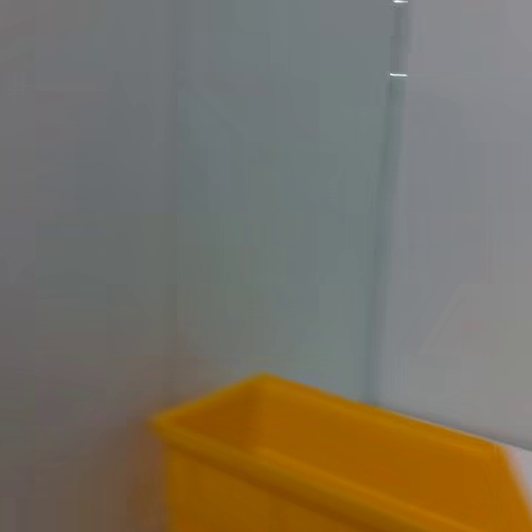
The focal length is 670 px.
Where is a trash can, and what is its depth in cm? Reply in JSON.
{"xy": [333, 466], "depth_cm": 51.1}
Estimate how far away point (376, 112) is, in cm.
73.9
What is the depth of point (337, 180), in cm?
68.7
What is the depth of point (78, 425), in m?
0.43
